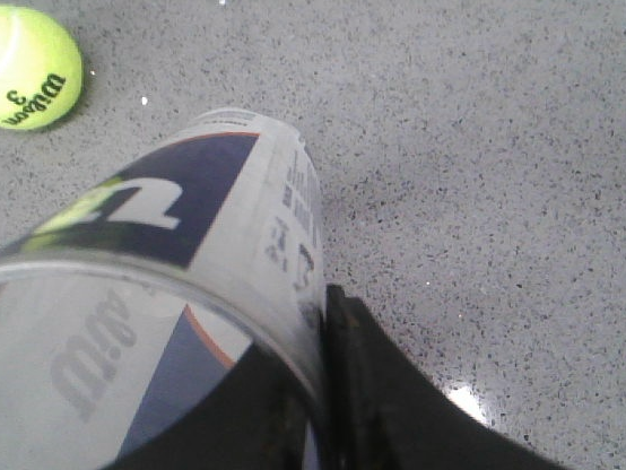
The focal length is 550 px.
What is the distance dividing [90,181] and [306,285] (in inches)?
10.04

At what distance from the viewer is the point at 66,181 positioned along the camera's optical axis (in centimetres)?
33.1

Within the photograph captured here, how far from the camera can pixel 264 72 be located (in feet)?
1.137

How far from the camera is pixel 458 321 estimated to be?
0.309m

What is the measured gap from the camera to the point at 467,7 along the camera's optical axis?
357 millimetres

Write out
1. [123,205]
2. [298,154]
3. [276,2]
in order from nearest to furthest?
1. [123,205]
2. [298,154]
3. [276,2]

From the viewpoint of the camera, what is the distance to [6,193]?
32.9 cm

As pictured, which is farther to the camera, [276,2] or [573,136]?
[276,2]

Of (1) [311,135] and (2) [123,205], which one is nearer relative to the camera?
(2) [123,205]

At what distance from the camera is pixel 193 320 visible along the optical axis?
17.4 centimetres

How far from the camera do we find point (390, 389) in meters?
0.081

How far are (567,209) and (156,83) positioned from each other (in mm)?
260

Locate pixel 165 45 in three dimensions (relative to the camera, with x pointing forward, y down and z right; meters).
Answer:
(0.352, -0.121, -0.095)

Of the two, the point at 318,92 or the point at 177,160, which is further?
the point at 318,92

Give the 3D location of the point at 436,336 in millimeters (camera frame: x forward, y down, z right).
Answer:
(307, 55, 68)

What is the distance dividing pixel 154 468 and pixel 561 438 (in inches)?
11.24

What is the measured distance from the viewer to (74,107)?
1.122 feet

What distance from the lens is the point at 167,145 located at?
145 millimetres

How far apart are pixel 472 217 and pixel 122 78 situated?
0.232 meters

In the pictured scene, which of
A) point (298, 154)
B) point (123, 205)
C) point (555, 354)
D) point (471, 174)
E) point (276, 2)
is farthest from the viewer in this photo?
point (276, 2)

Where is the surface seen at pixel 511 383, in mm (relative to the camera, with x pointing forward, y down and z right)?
(301, 79, 106)

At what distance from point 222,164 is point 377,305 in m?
0.198

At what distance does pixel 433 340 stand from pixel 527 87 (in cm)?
16.8
